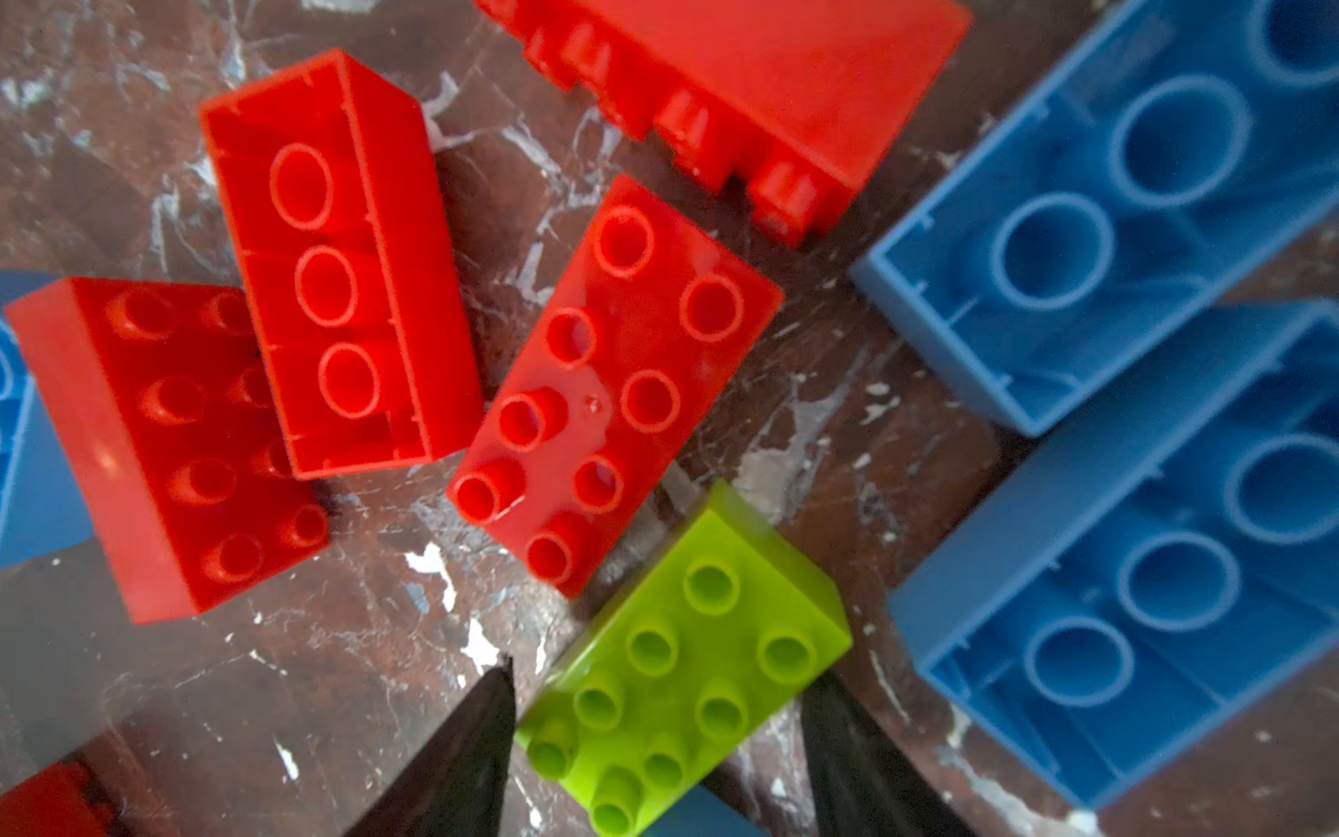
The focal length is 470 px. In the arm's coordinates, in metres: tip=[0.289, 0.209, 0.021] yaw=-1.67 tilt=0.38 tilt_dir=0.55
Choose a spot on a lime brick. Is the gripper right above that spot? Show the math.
Lime brick: at (688, 653)
Where the gripper would land: (655, 689)
Error right in the picture: about 0.008 m
Error up in the picture: about 0.013 m
Picture right, in the arm's axes = (cos(yaw), sin(yaw)) = (cos(-1.67), sin(-1.67)) = (-0.099, -0.995)
Picture up, in the arm's axes = (-sin(yaw), cos(yaw)) = (0.995, -0.099)
Move = error right * picture right + error up * picture up = 0.008 * (-0.099, -0.995) + 0.013 * (0.995, -0.099) = (0.012, -0.009) m
Target = tip + move = (0.289, 0.209) + (0.012, -0.009) = (0.301, 0.200) m
Length of the move = sqrt(0.012^2 + (-0.009)^2) = 0.015 m
Lined up (within 0.02 m)? 0.015 < 0.02, so yes
